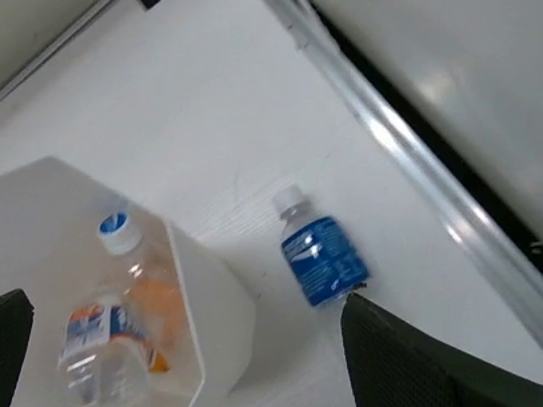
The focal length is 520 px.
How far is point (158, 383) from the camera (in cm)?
56.1
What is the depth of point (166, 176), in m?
0.598
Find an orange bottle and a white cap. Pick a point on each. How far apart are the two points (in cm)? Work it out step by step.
Orange bottle: at (162, 310), depth ≈ 53.3 cm
White cap: at (120, 232), depth ≈ 40.7 cm
Offset in the image plane ≈ 7.9 cm
Depth offset = 53.3 − 40.7 = 12.6 cm
Total distance = √(offset in the image plane² + depth offset²) = √(7.9² + 12.6²) = 14.9 cm
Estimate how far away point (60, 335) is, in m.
0.474
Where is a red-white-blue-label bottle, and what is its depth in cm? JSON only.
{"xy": [88, 327], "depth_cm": 43.8}
